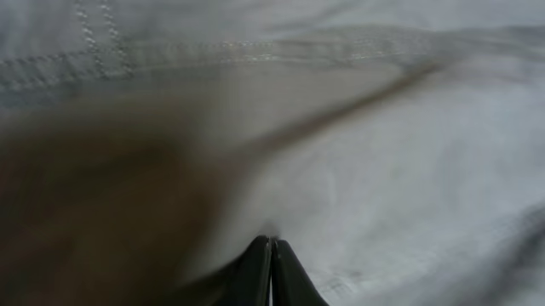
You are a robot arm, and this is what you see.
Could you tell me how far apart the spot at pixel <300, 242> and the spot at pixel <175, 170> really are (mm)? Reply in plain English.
The spot at pixel <300, 242> and the spot at pixel <175, 170> are 73 mm apart.

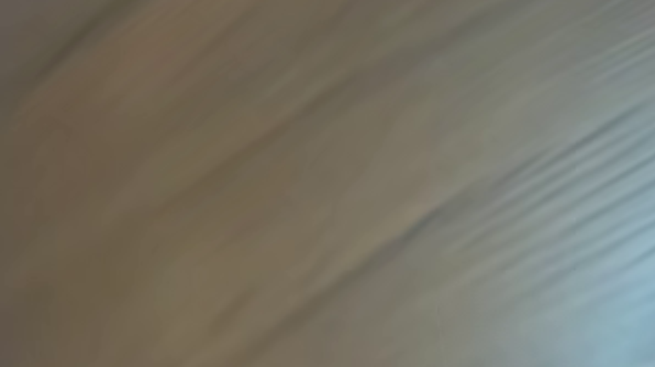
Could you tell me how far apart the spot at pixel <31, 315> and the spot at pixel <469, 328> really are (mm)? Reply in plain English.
The spot at pixel <31, 315> and the spot at pixel <469, 328> are 349 mm apart.

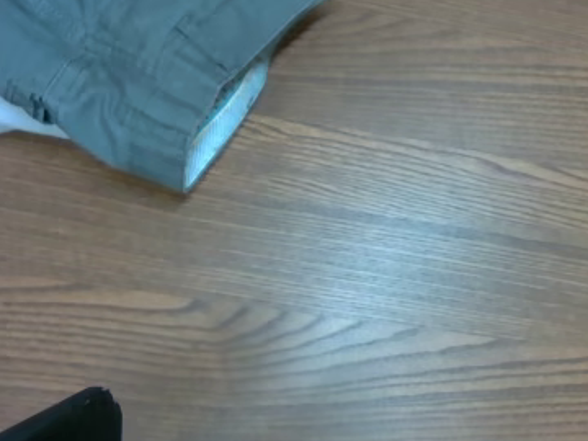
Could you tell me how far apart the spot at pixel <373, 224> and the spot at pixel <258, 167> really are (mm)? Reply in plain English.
The spot at pixel <373, 224> and the spot at pixel <258, 167> are 108 mm apart.

